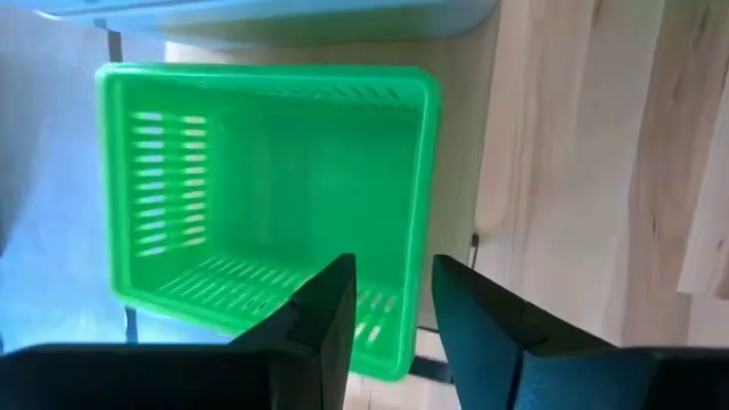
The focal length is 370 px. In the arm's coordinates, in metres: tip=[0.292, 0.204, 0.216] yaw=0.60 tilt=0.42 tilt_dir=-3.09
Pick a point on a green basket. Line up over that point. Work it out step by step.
Green basket: pixel (268, 205)
Where the gripper would land: (419, 254)
Gap right in the image ≈ -0.102 m
Gap up in the image ≈ 0.007 m
Image right, in the arm's axes = (cos(yaw), sin(yaw)) = (cos(0.60), sin(0.60)) = (0.825, 0.565)
Image up, in the arm's axes = (-sin(yaw), cos(yaw)) = (-0.565, 0.825)
Move = gap right × image right + gap up × image up = -0.102 × (0.825, 0.565) + 0.007 × (-0.565, 0.825) = (-0.088, -0.052) m
Target = tip + move = (0.292, 0.204) + (-0.088, -0.052) = (0.204, 0.152) m
Length of the move = √((-0.088)² + (-0.052)²) = 0.102 m
Lined up already (within 0.02 m)? 0.102 ≥ 0.02, so no
